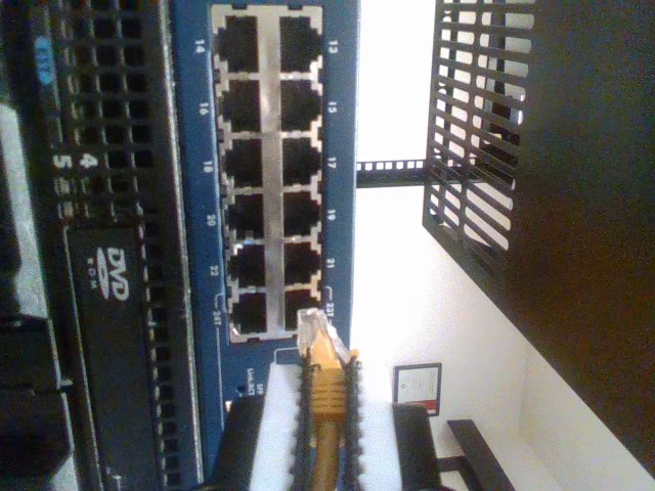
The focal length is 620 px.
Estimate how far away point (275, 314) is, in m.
0.174
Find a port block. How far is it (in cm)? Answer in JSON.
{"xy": [268, 174], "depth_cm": 15.8}
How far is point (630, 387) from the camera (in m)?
0.301
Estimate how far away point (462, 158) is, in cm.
50.0
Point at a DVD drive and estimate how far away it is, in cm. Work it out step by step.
Position in the image: (114, 308)
Opposite edges: (85, 362), (146, 357)
Apparent size = √((146 − 85)² + (362 − 357)²) = 61 px
True size ≈ 1.4 cm
Depth = focal length × true size ÷ apparent size = 620 × 1.4 ÷ 61 = 14.2 cm
